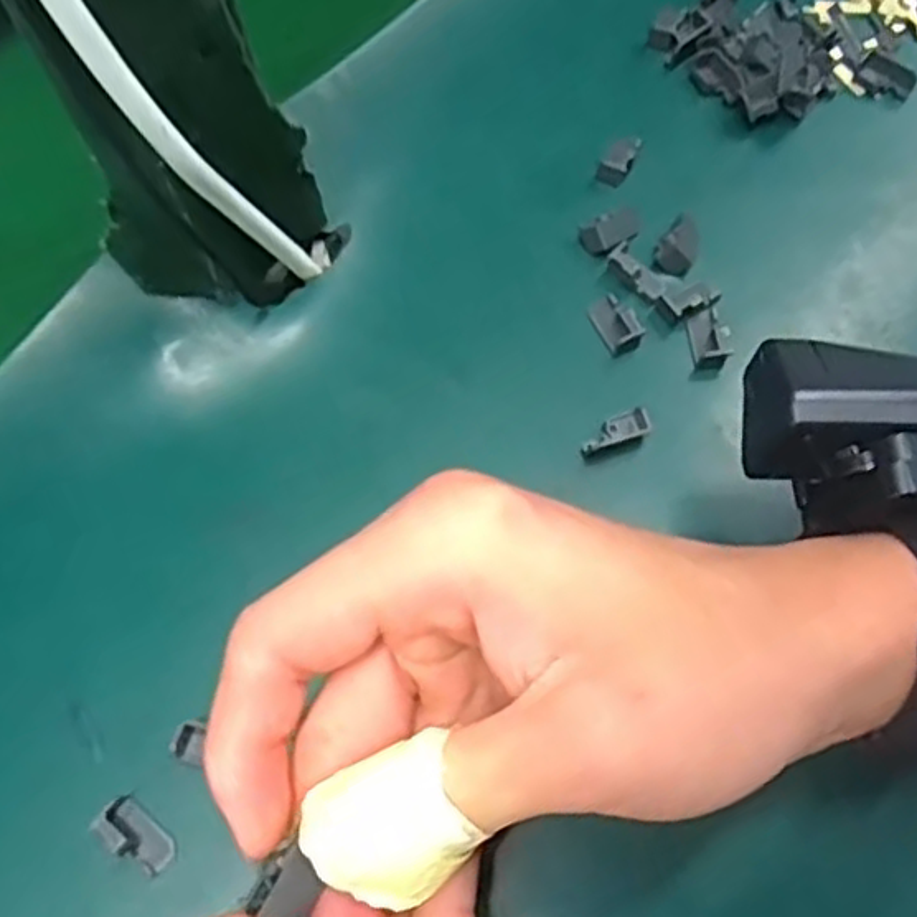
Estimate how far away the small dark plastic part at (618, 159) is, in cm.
34.2
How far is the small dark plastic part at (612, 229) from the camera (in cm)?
32.9
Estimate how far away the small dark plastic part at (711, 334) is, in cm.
31.5
